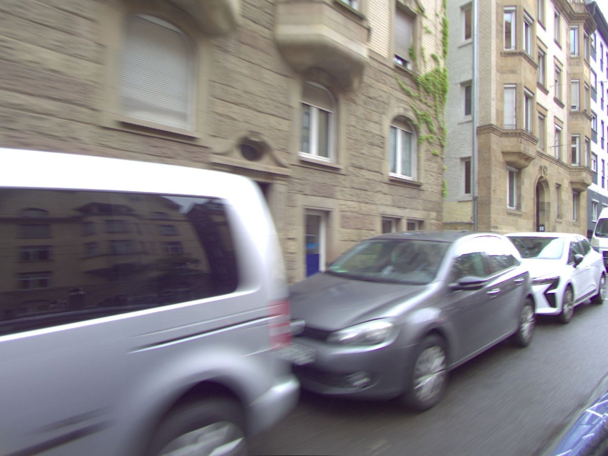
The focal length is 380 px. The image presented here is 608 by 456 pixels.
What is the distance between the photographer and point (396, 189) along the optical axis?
35.7ft

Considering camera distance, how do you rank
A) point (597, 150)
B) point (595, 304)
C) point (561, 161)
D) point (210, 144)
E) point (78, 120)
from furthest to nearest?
point (597, 150), point (561, 161), point (595, 304), point (210, 144), point (78, 120)

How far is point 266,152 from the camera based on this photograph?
786cm

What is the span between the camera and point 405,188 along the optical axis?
11.2 meters

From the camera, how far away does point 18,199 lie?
145 centimetres

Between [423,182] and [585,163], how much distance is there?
1776 centimetres

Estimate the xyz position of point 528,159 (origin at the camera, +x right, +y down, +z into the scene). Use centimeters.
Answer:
(1007, -296, 1712)

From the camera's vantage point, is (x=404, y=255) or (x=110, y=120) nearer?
(x=404, y=255)

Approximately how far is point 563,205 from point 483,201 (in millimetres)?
9905

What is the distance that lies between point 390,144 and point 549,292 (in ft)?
19.6

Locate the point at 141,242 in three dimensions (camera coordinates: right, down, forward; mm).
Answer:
(-742, 63, 1707)

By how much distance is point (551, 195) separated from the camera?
67.0 feet

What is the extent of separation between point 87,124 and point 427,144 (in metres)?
9.74

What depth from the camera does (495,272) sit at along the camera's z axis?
14.5 feet

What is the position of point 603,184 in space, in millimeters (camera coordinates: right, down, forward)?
(22049, -3105, 28271)

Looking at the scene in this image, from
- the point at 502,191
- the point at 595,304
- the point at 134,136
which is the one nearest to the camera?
the point at 134,136

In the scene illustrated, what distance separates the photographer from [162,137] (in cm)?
634

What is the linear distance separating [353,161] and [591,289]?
18.1 feet

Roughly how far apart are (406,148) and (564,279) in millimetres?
6692

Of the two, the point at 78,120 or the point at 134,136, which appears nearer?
the point at 78,120

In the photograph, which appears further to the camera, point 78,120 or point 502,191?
point 502,191

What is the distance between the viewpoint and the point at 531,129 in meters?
17.3

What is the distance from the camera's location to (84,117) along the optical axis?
5559 millimetres
